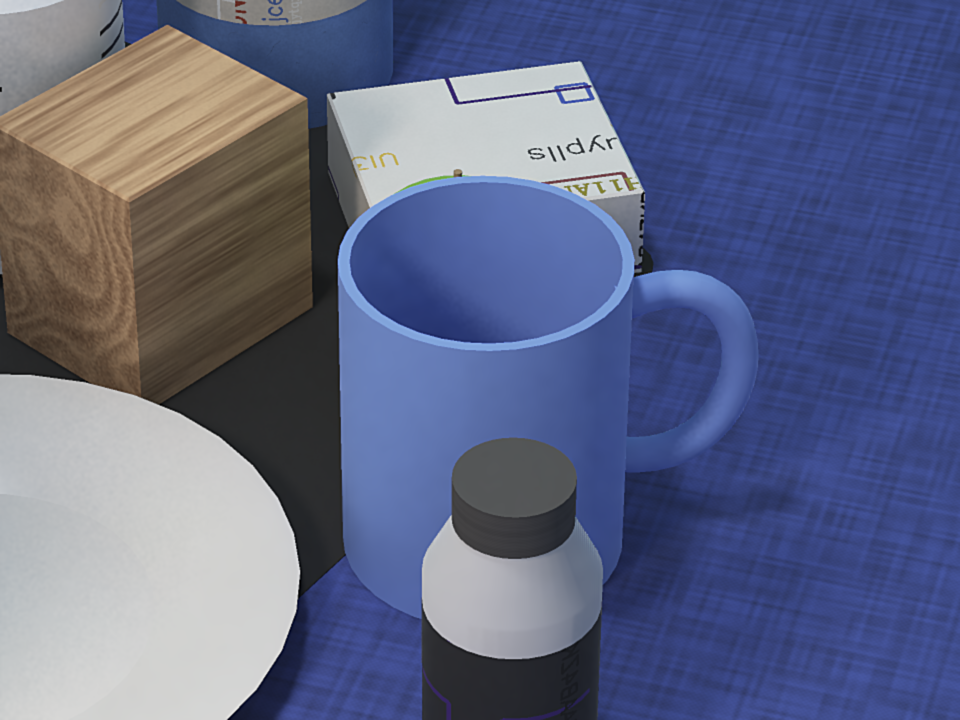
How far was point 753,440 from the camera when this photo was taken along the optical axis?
1.027 metres

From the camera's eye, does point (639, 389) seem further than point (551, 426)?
Yes

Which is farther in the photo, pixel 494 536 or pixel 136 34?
pixel 136 34

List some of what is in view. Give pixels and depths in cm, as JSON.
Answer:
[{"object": "bottle", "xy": [512, 592], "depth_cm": 86.2}, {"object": "block", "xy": [155, 215], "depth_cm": 99.7}]

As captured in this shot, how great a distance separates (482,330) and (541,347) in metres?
0.088

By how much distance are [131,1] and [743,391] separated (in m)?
0.328

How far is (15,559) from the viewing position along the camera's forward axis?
97.6cm

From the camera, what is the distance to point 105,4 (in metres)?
1.043

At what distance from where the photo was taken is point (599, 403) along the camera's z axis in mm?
932

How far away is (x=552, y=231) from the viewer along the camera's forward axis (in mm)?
967

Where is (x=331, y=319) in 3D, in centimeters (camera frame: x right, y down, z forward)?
(-4.4, -1.2, 106.9)

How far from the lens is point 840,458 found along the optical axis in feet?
3.349

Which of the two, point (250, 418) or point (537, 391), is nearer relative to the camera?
point (537, 391)

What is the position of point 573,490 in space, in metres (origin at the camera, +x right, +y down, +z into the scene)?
(0.022, 0.031, 0.860)

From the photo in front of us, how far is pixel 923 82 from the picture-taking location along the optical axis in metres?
1.174

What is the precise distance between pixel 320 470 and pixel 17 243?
4.37 inches

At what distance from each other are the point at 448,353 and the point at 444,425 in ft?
0.077

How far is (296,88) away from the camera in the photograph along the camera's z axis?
1138 mm
